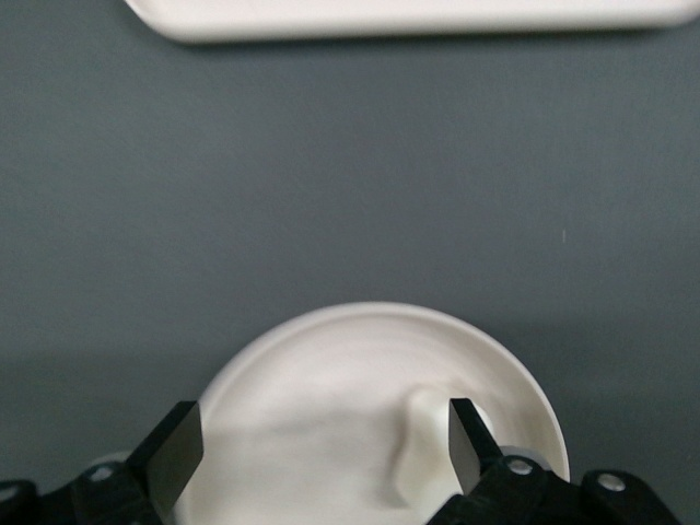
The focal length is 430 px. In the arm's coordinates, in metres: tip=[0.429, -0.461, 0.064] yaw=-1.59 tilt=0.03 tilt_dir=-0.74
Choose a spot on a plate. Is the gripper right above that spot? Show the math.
Plate: pixel (328, 373)
Going straight down, the gripper lands at: (331, 375)
Offset right in the picture ~ -0.002 m
Offset up in the picture ~ 0.001 m
Picture right, in the arm's axes = (cos(yaw), sin(yaw)) = (cos(-1.59), sin(-1.59)) = (-0.019, -1.000)
Picture up, in the arm's axes = (-sin(yaw), cos(yaw)) = (1.000, -0.019)
Move = offset right * picture right + offset up * picture up = -0.002 * (-0.019, -1.000) + 0.001 * (1.000, -0.019) = (0.001, 0.002) m
New position = tip + move = (0.429, -0.461) + (0.001, 0.002) = (0.430, -0.459) m
Length of the move = sqrt(0.001**2 + 0.002**2) = 0.002 m
Lined up (within 0.02 m)? 0.002 < 0.02, so yes
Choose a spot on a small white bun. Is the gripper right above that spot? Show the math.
Small white bun: pixel (418, 465)
Going straight down, the gripper lands at: (331, 375)
Offset right in the picture ~ 0.046 m
Offset up in the picture ~ -0.051 m
Picture right, in the arm's axes = (cos(yaw), sin(yaw)) = (cos(-1.59), sin(-1.59)) = (-0.019, -1.000)
Picture up, in the arm's axes = (-sin(yaw), cos(yaw)) = (1.000, -0.019)
Move = offset right * picture right + offset up * picture up = 0.046 * (-0.019, -1.000) + (-0.051) * (1.000, -0.019) = (-0.052, -0.045) m
New position = tip + move = (0.429, -0.461) + (-0.052, -0.045) = (0.377, -0.506) m
Length of the move = sqrt((-0.052)**2 + (-0.045)**2) = 0.069 m
Lined up (within 0.02 m)? 0.069 >= 0.02, so no
